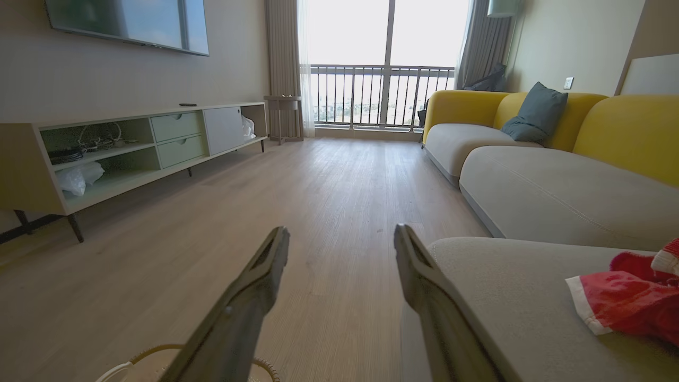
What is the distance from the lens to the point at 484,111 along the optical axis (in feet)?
7.658

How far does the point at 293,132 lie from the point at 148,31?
179.5cm

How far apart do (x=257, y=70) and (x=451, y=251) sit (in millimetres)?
3188

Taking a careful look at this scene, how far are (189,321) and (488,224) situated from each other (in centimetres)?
118.1

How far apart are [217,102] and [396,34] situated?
233.5cm

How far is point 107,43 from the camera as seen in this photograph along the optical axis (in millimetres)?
1431

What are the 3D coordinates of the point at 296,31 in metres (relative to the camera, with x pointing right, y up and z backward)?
(-0.506, 1.913, -3.135)

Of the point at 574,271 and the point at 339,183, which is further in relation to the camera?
the point at 339,183

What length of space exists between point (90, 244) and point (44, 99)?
748 mm

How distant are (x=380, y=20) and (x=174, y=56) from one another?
8.130 ft

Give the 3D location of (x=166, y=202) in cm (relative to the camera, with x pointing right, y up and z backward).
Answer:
(-98.0, -7.3, -148.5)

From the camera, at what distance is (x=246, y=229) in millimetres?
1221

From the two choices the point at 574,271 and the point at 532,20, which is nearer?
the point at 574,271

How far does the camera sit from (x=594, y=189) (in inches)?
30.24

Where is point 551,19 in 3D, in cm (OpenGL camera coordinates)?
(177.6, 142.6, -211.5)

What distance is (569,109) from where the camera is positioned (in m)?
1.376

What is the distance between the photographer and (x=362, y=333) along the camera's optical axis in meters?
0.708

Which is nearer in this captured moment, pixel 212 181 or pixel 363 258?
pixel 363 258

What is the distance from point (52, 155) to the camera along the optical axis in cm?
102.4

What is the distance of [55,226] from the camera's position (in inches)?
47.38

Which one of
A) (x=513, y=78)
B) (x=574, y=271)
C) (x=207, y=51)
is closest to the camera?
(x=574, y=271)

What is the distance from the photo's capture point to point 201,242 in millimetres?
1112

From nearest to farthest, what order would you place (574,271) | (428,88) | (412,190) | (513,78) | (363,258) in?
(574,271) < (363,258) < (412,190) < (513,78) < (428,88)
